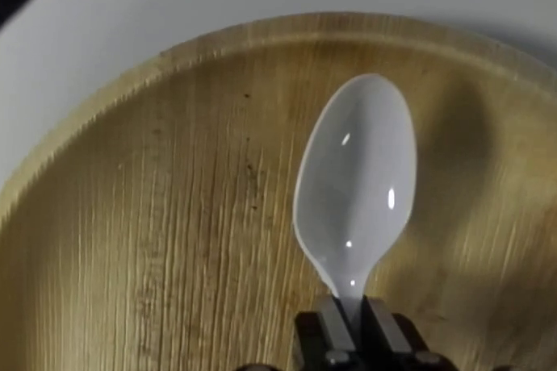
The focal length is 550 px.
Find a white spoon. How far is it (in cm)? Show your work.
Position in the image: (355, 176)
Edge pixels: (324, 282), (391, 81)
Apparent size = sqrt((391 - 324)^2 + (282 - 81)^2) = 212 px
Physical size: about 6.3 cm
Distance = focal length * physical size / apparent size = 550 * 6.3 / 212 = 16.3 cm
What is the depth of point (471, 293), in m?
0.192
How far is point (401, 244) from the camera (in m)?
0.194
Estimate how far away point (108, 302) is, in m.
0.200
